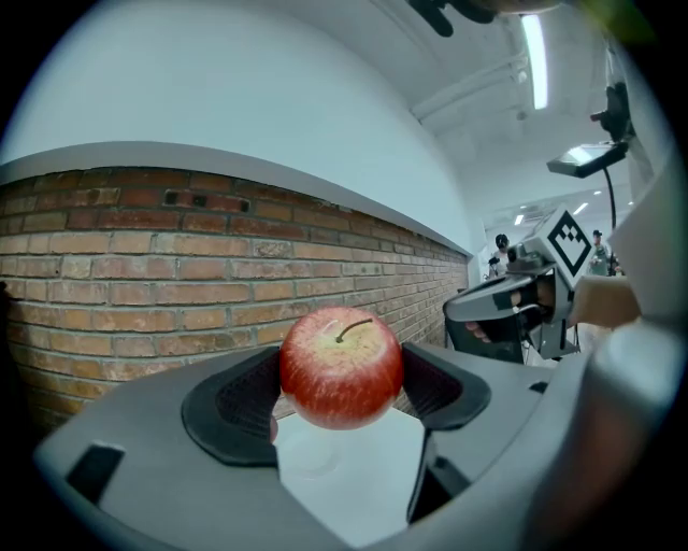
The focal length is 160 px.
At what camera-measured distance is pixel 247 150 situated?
25.2cm

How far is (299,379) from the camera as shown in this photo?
64 millimetres

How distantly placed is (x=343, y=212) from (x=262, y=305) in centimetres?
43.4

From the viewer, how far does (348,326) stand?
0.259 ft

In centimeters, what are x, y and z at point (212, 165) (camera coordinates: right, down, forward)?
(-28.6, -23.7, 25.8)

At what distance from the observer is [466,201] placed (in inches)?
87.50

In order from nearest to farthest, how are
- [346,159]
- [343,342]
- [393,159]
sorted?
1. [343,342]
2. [346,159]
3. [393,159]

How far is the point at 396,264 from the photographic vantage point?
0.809 metres

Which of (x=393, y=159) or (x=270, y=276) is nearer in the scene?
(x=270, y=276)

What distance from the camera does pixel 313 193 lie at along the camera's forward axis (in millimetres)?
448

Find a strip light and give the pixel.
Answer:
[534, 59]

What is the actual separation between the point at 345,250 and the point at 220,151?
46.9 cm

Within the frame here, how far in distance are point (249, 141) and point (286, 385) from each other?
41.0 centimetres

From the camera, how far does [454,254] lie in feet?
5.609

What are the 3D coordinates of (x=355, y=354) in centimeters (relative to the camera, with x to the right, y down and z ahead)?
(0.6, 3.6, 6.7)

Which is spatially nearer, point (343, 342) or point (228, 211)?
point (343, 342)

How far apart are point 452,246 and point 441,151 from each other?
1182 millimetres

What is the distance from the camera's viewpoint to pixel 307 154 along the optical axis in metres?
0.342
